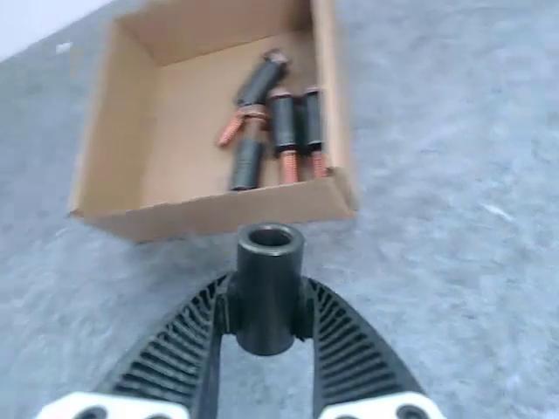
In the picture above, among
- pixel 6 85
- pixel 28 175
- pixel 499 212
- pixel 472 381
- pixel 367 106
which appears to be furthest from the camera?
pixel 6 85

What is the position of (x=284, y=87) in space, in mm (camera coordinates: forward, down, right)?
(263, -81, -4)

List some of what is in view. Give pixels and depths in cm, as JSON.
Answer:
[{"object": "black sleeve", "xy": [264, 279], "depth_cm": 10.8}]

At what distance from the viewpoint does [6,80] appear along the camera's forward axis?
1.293 feet

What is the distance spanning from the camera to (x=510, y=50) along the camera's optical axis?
22.1 cm

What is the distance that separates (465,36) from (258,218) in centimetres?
16.3

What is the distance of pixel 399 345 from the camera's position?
0.183 m

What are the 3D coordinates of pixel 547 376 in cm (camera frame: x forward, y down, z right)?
(16.0, 6.8, 10.5)

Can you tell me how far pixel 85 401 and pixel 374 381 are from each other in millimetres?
56

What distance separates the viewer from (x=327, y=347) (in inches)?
3.73

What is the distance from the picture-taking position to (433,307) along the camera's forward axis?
184mm

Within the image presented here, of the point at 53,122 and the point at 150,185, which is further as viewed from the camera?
the point at 53,122

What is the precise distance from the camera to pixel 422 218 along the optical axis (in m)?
0.202

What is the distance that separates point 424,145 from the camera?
0.217m

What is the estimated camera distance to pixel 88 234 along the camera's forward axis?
0.901 ft

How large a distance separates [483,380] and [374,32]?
8.28 inches

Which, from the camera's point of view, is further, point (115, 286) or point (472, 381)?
point (115, 286)

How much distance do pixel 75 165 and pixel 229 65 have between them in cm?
14.3
